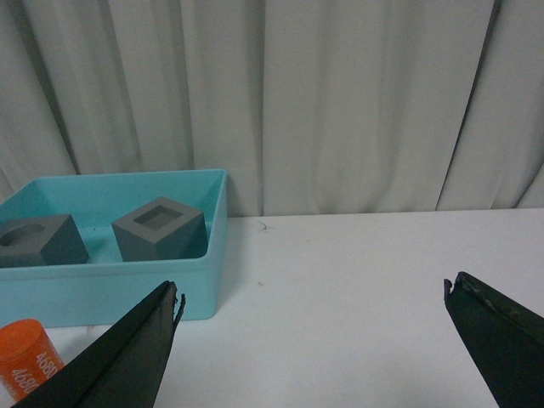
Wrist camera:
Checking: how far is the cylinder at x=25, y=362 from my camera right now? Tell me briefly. The distance from the camera to the cylinder at x=25, y=362 is 30.0cm.
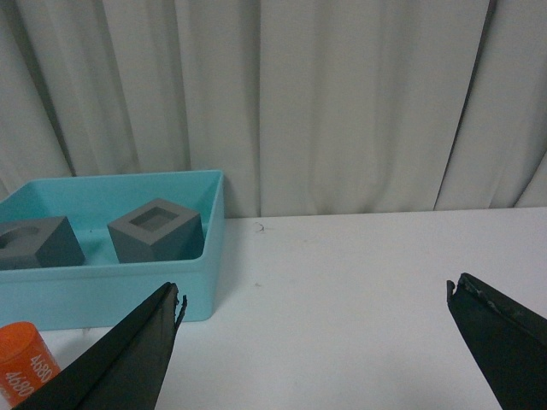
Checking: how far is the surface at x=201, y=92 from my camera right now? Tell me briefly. The distance from the camera to the surface at x=201, y=92 is 49.1cm.
